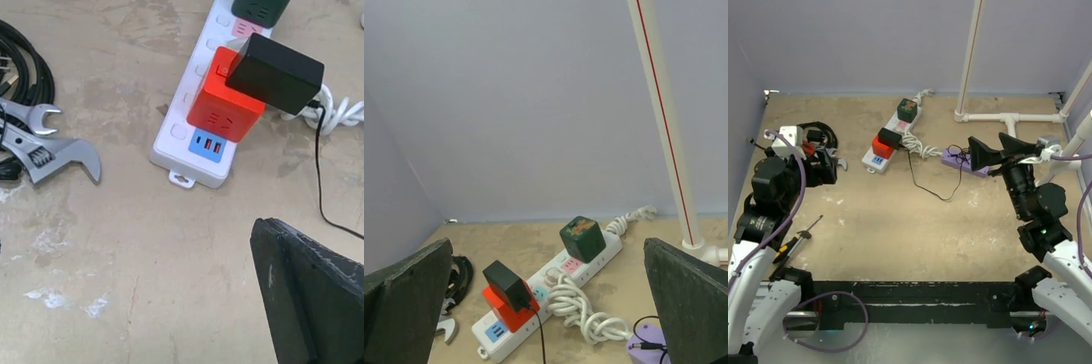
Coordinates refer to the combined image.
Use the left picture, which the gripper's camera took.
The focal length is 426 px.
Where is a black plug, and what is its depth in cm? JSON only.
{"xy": [275, 71], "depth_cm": 35.3}
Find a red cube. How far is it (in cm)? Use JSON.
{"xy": [220, 103], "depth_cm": 38.5}
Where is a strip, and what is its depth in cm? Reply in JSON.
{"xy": [176, 130], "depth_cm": 42.4}
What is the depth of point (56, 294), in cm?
36.6
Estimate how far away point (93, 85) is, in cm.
46.5
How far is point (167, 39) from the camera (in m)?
0.515
